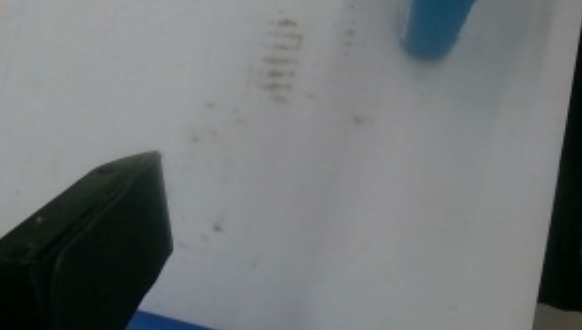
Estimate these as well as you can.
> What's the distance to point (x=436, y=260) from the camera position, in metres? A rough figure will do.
From the lens, point (x=436, y=260) is about 0.34 metres away.
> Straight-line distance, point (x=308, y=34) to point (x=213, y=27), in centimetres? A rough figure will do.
The Euclidean distance from point (x=308, y=34) to point (x=213, y=27) measures 8 centimetres.
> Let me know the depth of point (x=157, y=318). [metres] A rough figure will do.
Measured from the camera, point (x=157, y=318) is 0.37 metres away.
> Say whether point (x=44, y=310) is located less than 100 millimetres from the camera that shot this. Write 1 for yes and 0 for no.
1
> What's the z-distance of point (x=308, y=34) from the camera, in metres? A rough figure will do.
The estimated depth of point (x=308, y=34) from the camera is 0.38 metres.
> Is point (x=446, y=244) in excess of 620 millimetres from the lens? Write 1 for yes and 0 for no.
0
